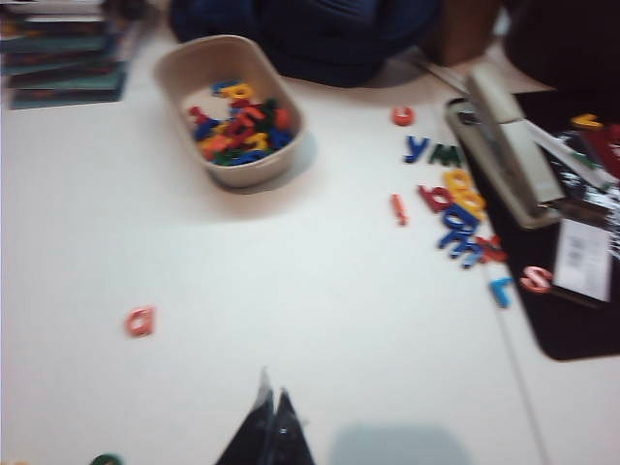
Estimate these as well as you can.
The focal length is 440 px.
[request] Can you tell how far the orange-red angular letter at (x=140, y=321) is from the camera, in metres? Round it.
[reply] It's 0.36 metres away.
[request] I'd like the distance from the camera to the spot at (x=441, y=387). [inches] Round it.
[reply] Looks like 13 inches.
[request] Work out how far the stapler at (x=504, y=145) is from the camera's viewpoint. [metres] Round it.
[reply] Looks like 0.40 metres.
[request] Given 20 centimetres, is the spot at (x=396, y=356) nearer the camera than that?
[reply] No.
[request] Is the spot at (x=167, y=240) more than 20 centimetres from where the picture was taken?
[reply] Yes.
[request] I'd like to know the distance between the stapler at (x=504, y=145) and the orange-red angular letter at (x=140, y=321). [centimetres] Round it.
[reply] ~35 centimetres
